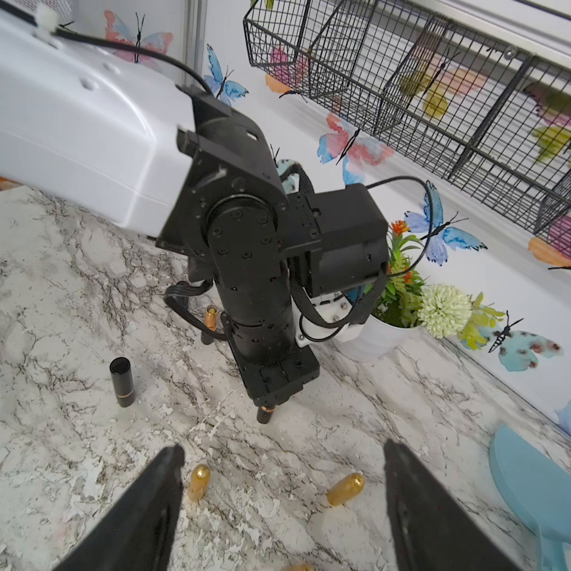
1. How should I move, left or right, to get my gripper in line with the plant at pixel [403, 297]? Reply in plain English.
For alignment with the plant at pixel [403, 297], the direction of travel is right.
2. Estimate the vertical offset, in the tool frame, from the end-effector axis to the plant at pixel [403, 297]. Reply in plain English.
In the gripper frame, the vertical correction needed to align with the plant at pixel [403, 297] is 11.9 centimetres down.
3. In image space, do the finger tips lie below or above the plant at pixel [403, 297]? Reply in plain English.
In the image, the finger tips are below the plant at pixel [403, 297].
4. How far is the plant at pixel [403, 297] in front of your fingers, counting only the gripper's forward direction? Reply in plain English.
The remaining forward travel before the fingers are even with the plant at pixel [403, 297] is 31.5 centimetres.
